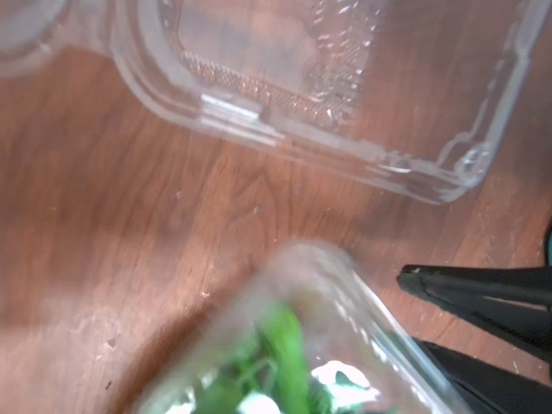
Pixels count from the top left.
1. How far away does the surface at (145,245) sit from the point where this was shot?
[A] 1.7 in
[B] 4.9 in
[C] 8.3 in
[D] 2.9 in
B
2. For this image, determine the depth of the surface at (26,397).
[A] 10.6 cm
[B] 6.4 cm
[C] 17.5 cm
A
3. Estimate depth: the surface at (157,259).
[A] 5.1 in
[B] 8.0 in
A
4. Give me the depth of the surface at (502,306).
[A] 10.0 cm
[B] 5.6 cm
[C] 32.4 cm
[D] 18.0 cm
D
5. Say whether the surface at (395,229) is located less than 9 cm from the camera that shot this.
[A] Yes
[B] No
B
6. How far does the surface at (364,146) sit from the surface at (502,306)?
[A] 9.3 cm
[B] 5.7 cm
A
